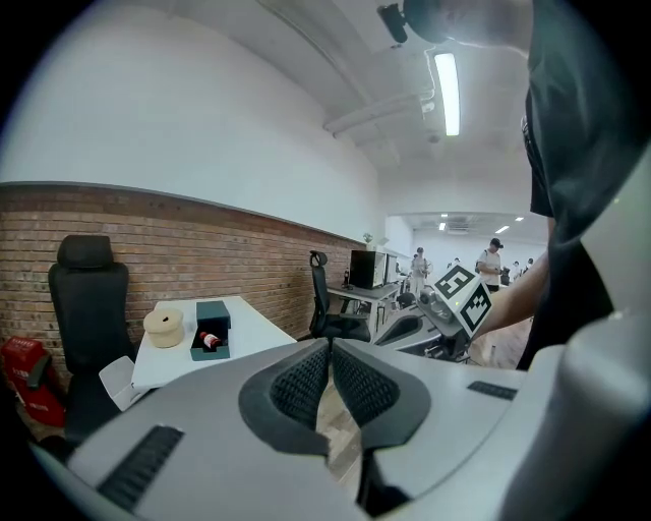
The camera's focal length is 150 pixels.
> State how much farther from the camera the point at 369,180 is than the point at 350,194.
0.51 metres
> Looking at this photo, what's the depth of the point at 380,334?
0.24 metres
> What's the distance from my viewpoint to the bottle at pixel 211,339?
0.44 metres
> The point at 229,160 or the point at 290,152, which one's closer?
the point at 229,160
> Next: the point at 285,264 or the point at 258,272, which is closer to the camera?
the point at 258,272
> Estimate the real-world distance between the point at 285,264 and the point at 380,334.
1.44 metres
